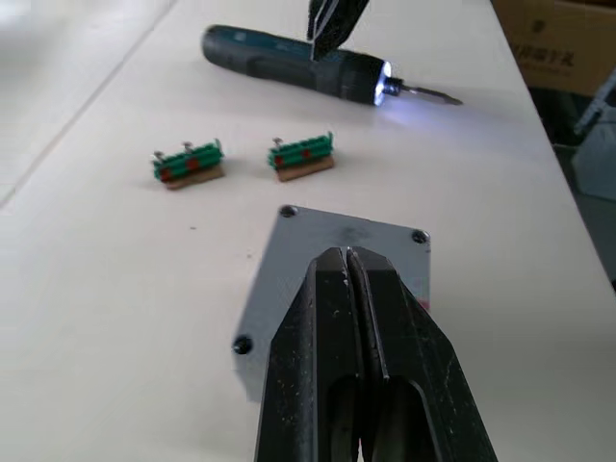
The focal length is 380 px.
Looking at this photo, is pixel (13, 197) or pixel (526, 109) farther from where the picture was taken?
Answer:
Pixel (526, 109)
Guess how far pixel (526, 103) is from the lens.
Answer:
About 34.5 cm
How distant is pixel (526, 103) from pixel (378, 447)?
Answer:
About 37.2 cm
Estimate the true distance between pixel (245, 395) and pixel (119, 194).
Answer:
About 16.4 cm
